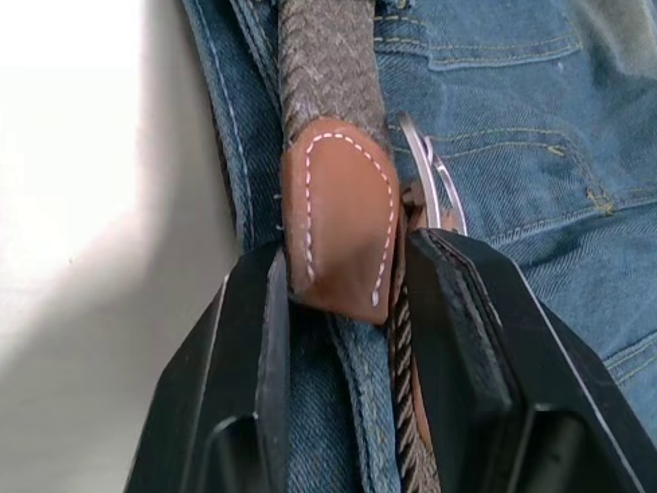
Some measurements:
Query: Where along the depth axis is the point at (203, 328), counting from the camera in inches?
Result: 3 inches
Query: Is the point at (355, 226) nearer to the camera than the point at (611, 54), or the other way round?
Result: the point at (355, 226)
Query: Nearer to camera: the point at (241, 204), or the point at (618, 85)?
Result: the point at (241, 204)
Query: Need depth of the point at (524, 20) from the camera. Give it in inches.
Result: 9 inches
Query: Depth reading at the point at (101, 92) in inches?
Result: 4 inches
Query: What distance separates the point at (524, 20) from the point at (101, 92) in inches?
Result: 7 inches
